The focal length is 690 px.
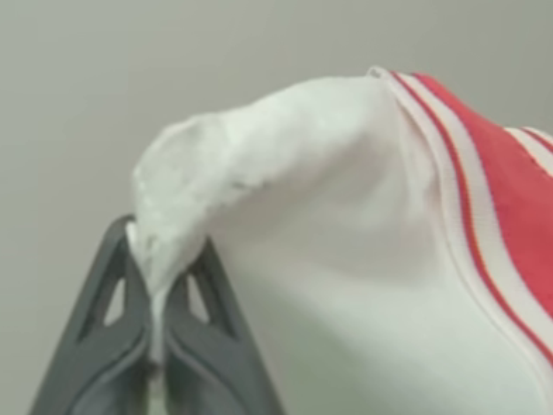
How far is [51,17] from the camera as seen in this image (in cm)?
40.5

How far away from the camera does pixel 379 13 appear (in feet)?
1.85

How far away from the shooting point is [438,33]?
60.1cm

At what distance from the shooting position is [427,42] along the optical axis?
1.941 feet
